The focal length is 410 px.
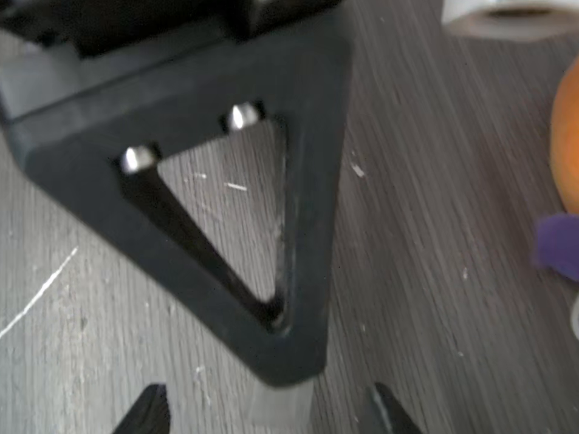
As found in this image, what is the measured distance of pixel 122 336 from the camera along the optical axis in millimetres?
173

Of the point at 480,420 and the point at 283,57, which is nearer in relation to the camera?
the point at 283,57

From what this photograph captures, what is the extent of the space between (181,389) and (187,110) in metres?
0.130

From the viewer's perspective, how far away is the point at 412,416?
0.550 ft

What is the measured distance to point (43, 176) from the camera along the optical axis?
68mm

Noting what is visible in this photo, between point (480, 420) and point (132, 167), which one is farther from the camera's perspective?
point (480, 420)

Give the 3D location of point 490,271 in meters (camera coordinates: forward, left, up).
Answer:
(0.181, -0.085, -0.021)

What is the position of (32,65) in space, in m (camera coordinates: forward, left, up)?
(0.063, 0.042, 0.023)

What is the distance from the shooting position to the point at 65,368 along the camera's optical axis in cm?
17.0

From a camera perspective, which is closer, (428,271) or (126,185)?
(126,185)

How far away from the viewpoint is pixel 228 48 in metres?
0.066

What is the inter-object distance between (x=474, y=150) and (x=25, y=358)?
0.700ft

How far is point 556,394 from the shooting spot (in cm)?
17.0

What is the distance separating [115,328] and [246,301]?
0.105 m

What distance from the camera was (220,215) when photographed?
18.5cm

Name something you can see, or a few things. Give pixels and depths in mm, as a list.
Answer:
- cover (280, 410): 167 mm

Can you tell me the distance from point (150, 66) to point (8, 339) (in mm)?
160

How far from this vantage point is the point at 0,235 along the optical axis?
0.182m
